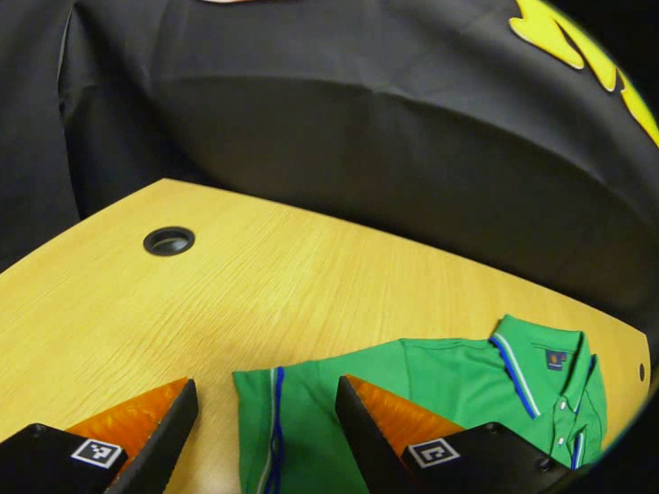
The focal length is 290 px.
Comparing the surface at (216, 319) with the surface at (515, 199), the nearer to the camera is the surface at (216, 319).
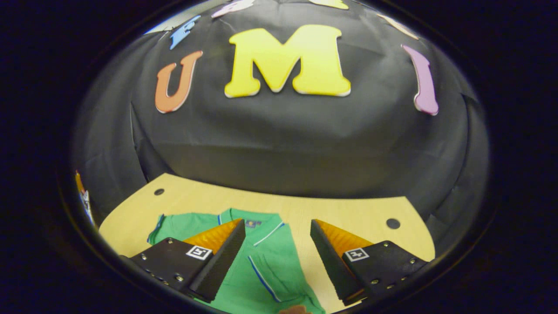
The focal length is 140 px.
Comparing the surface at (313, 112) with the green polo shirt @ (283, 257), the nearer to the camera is the green polo shirt @ (283, 257).
